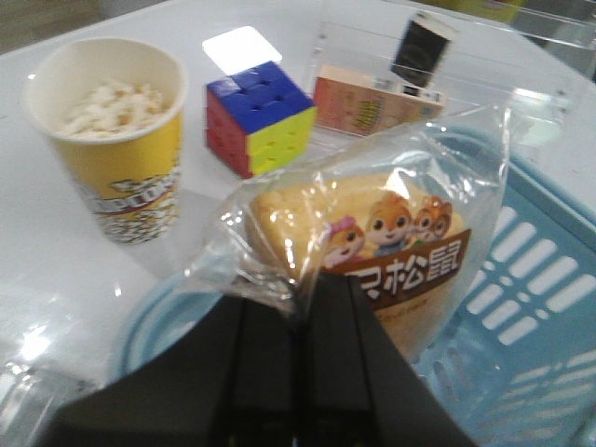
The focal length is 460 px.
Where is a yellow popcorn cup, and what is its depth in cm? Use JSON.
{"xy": [125, 174], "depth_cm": 38.0}
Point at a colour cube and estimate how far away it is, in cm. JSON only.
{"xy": [259, 115], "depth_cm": 48.7}
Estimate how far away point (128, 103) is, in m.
0.406
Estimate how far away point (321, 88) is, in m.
0.552
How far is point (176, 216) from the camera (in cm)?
50.1
